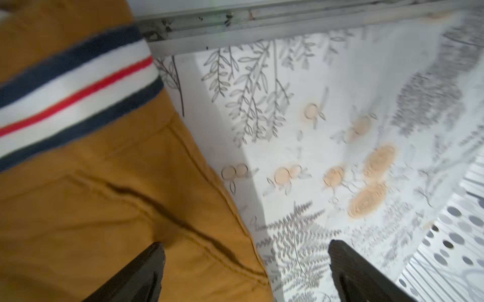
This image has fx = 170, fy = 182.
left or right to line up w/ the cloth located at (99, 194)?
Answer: Left, judging by the image.
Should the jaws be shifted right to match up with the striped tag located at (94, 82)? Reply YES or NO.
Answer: NO
